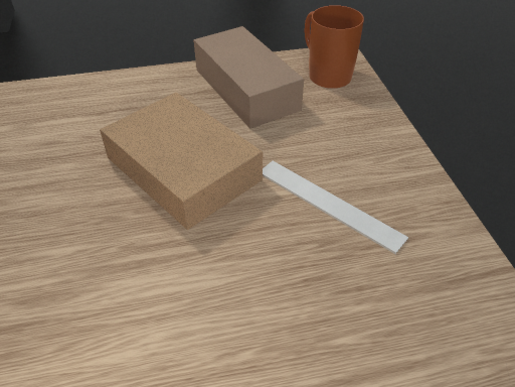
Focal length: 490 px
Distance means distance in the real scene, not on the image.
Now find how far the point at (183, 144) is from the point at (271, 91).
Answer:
17.0 cm
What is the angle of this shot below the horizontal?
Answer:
46°
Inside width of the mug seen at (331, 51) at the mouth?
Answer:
8.1 cm
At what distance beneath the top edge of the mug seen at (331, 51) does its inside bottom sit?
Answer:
10.8 cm
